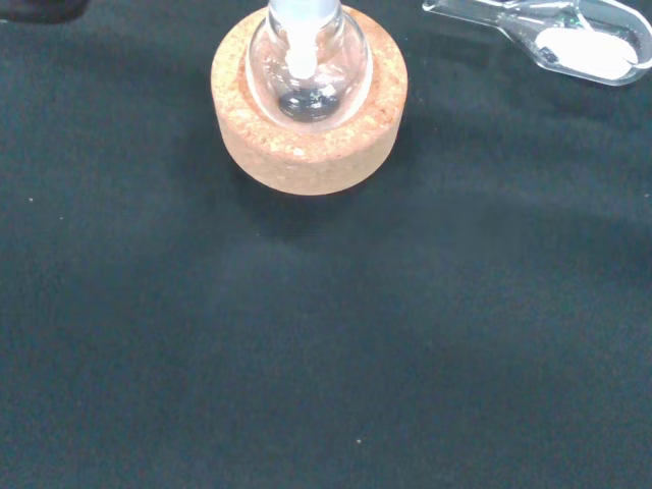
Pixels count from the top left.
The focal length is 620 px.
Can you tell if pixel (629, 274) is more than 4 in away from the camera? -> Yes.
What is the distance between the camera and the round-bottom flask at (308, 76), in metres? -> 0.24
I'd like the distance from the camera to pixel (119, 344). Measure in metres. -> 0.23
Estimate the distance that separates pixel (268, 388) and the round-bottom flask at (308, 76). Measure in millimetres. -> 118
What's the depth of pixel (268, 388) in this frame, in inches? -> 9
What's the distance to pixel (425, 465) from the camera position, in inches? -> 9
